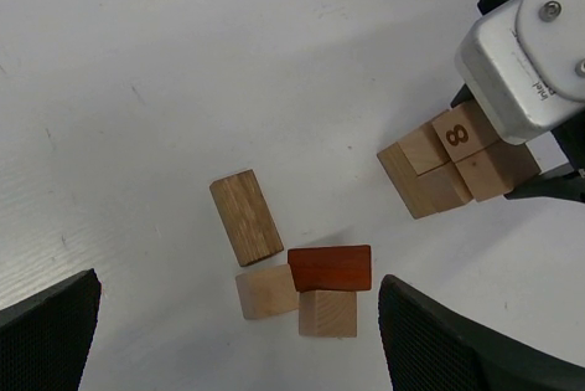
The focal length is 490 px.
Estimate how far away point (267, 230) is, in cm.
32.7
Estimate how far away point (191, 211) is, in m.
0.330
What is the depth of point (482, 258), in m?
0.389
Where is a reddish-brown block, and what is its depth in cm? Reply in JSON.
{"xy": [337, 267], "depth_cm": 32.4}
